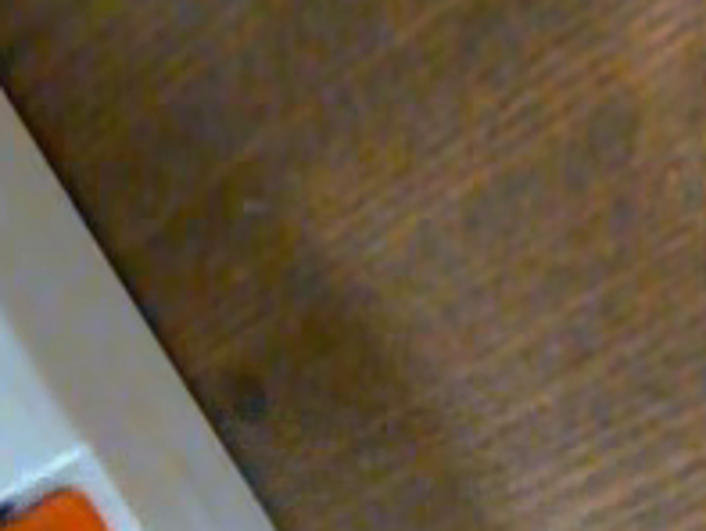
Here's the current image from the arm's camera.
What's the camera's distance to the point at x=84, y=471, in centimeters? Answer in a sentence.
Measured from the camera, the point at x=84, y=471 is 10.7 centimeters away.
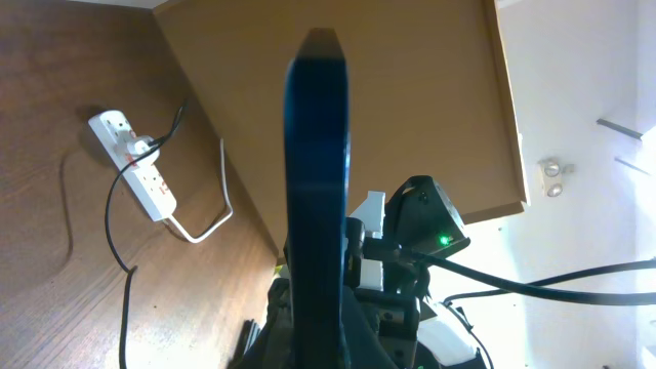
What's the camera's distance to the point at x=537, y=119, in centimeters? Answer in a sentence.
Measured from the camera, the point at x=537, y=119 is 255.1 centimeters away.
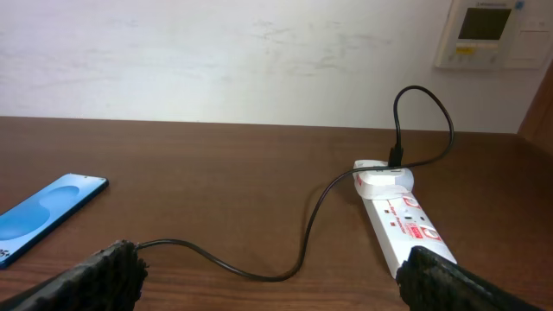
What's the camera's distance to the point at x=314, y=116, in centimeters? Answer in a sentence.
Measured from the camera, the point at x=314, y=116 is 62.0 centimeters away.
